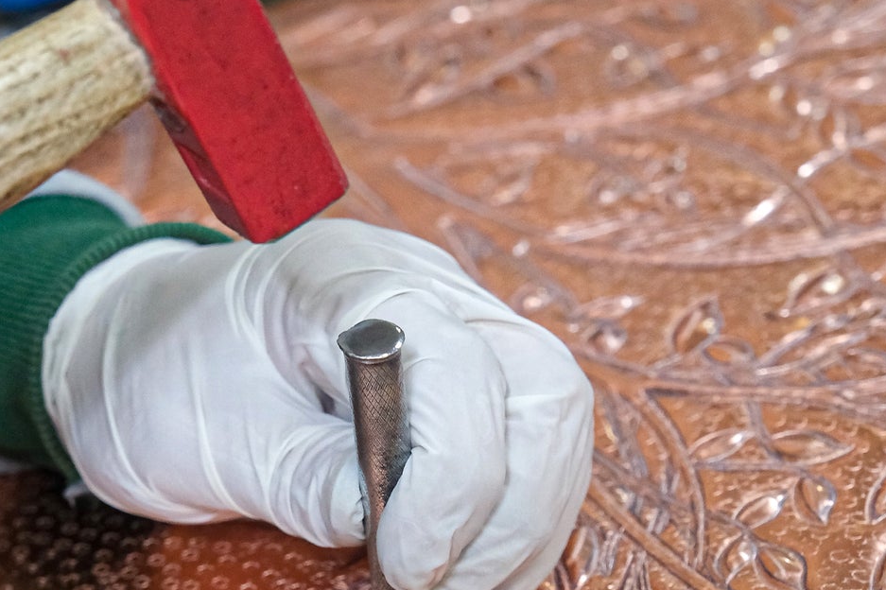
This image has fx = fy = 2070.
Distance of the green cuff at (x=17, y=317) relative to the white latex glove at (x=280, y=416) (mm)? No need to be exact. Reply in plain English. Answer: Just about 82 mm.
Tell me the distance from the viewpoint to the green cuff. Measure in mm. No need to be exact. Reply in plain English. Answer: Looks like 479 mm.
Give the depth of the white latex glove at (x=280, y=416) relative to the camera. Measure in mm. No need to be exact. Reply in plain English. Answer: 429 mm.
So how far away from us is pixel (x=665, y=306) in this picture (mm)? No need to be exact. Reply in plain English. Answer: It's roughly 495 mm from the lens.
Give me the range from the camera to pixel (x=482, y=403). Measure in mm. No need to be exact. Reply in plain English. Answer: Roughly 395 mm.
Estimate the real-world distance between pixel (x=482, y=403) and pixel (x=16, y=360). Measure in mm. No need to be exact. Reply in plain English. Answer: Just about 129 mm.
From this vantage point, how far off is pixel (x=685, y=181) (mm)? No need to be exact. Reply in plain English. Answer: It's 538 mm away.
